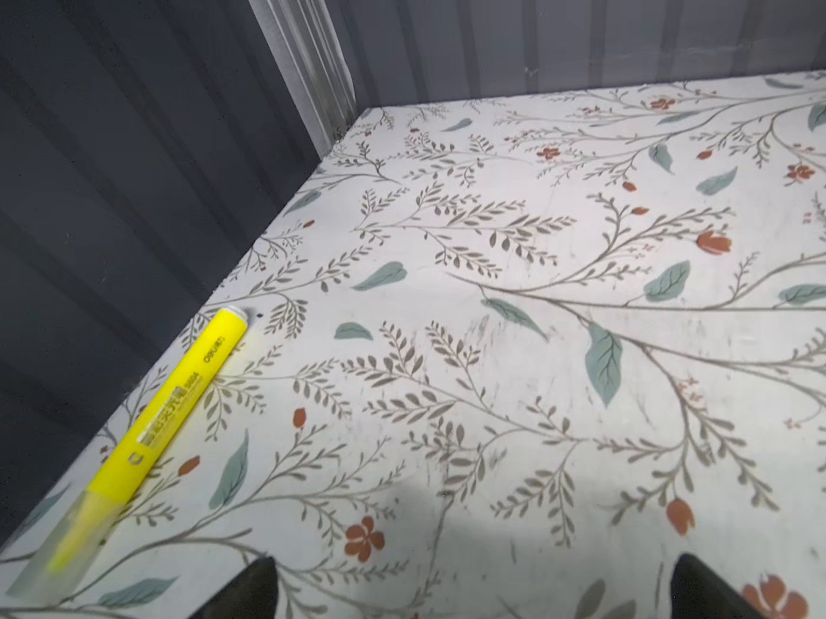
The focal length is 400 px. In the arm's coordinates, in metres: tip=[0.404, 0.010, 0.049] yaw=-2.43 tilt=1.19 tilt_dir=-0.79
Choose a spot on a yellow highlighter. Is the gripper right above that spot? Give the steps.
Yellow highlighter: pixel (53, 572)
Going straight down, the gripper lands at: (491, 608)
Offset right in the picture ≈ -0.164 m
Offset up in the picture ≈ 0.015 m
Picture right, in the arm's axes = (cos(yaw), sin(yaw)) = (cos(-2.43), sin(-2.43)) = (-0.757, -0.653)
Picture up, in the arm's axes = (-sin(yaw), cos(yaw)) = (0.653, -0.757)
Move = offset right × picture right + offset up × picture up = -0.164 × (-0.757, -0.653) + 0.015 × (0.653, -0.757) = (0.134, 0.096) m
Goal = tip + move = (0.404, 0.010) + (0.134, 0.096) = (0.538, 0.106) m
Distance to move = √(0.134² + 0.096²) = 0.165 m
Lined up (within 0.02 m)? 0.165 ≥ 0.02, so no
